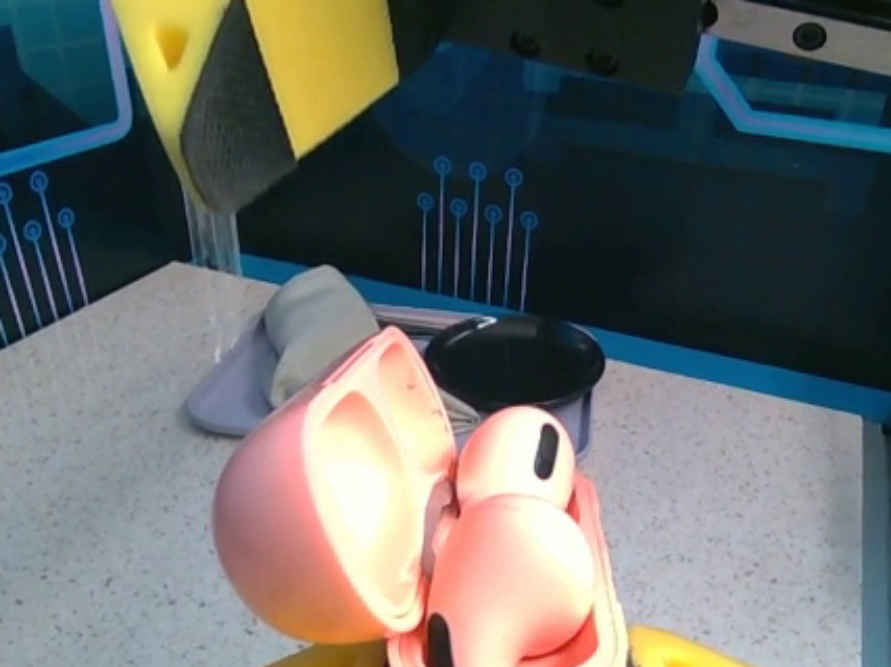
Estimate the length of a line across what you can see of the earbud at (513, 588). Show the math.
Physical size ≈ 1.4 cm
Opposite edges: (431, 584), (591, 593)
Apparent size = √((591 − 431)² + (593 − 584)²) = 160 px
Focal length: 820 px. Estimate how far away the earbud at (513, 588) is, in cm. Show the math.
Depth = focal length × physical size / apparent size = 820 × 1.4 / 160 = 7.2 cm
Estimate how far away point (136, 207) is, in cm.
81.5
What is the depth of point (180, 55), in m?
0.099
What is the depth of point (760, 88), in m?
0.650
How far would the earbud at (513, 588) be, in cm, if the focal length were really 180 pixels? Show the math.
Depth = focal length × physical size / apparent size = 180 × 1.4 / 160 = 1.6 cm
